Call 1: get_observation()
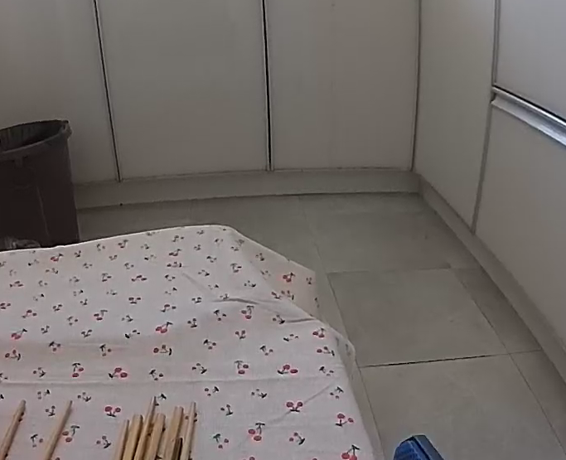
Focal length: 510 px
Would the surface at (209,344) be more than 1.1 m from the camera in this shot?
nope
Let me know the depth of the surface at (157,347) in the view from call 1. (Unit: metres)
0.451 m
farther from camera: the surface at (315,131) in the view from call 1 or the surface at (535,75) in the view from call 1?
the surface at (315,131) in the view from call 1
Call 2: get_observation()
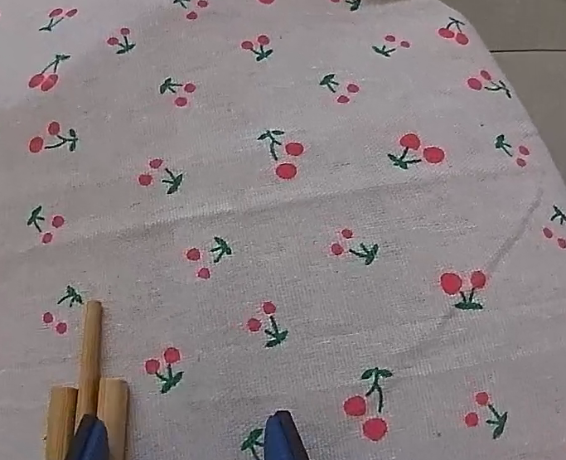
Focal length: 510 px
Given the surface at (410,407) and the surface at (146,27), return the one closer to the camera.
the surface at (410,407)
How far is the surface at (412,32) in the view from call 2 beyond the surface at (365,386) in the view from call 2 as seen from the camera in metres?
0.055 m
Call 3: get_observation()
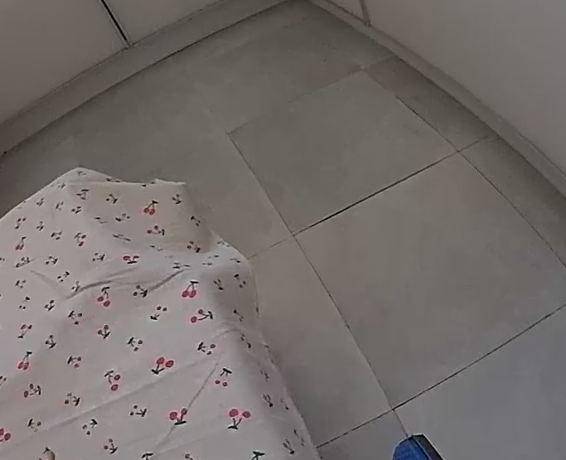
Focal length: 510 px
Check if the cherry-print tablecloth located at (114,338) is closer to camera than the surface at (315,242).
yep
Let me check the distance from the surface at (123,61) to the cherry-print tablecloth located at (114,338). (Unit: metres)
0.941 m
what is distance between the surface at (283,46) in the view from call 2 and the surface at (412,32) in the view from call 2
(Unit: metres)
0.050 m
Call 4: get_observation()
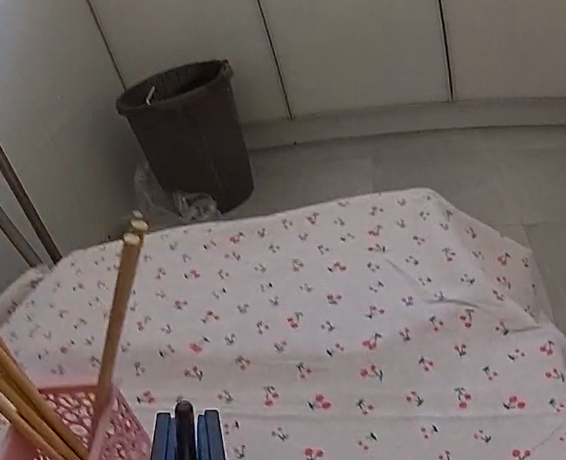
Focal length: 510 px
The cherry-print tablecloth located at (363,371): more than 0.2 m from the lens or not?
yep
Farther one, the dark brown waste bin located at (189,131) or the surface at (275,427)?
the dark brown waste bin located at (189,131)
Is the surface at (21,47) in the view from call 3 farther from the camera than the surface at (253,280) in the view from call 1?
yep
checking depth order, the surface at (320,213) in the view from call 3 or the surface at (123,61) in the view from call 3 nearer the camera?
the surface at (320,213) in the view from call 3
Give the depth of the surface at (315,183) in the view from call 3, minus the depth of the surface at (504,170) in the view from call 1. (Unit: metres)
-0.128 m
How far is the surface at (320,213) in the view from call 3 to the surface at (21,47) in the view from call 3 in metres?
0.778 m
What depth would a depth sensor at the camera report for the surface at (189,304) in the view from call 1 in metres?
0.511 m
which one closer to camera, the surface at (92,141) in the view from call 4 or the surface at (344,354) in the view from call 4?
the surface at (344,354) in the view from call 4
